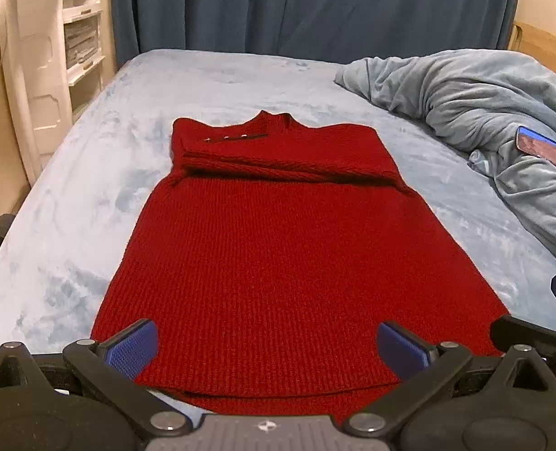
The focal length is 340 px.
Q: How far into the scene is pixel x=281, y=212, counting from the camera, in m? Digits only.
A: 0.500
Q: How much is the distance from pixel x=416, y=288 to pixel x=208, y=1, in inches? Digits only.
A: 55.1
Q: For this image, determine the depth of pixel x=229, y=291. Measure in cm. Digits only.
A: 36.8
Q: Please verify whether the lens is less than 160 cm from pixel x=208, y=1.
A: Yes
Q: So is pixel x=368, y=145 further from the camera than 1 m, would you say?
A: No
